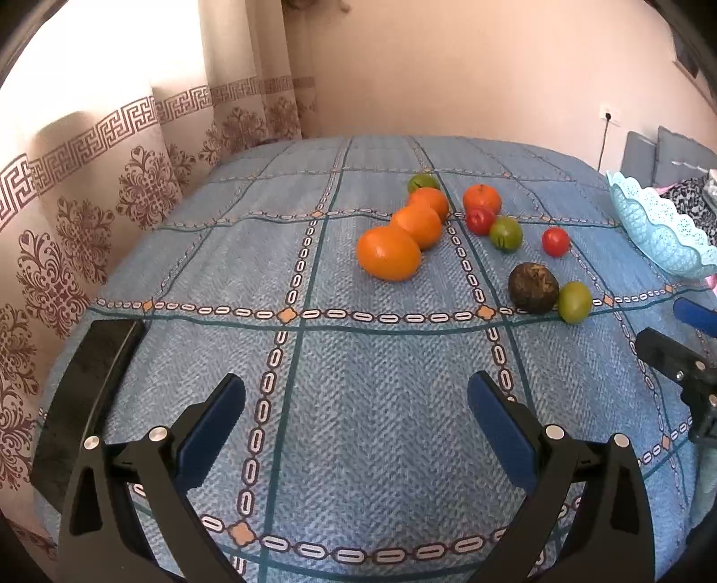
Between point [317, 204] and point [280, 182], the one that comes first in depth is point [317, 204].
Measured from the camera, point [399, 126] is one hundred five centimetres away.
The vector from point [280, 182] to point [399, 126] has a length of ninety-nine centimetres.
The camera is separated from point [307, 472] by ten centimetres.
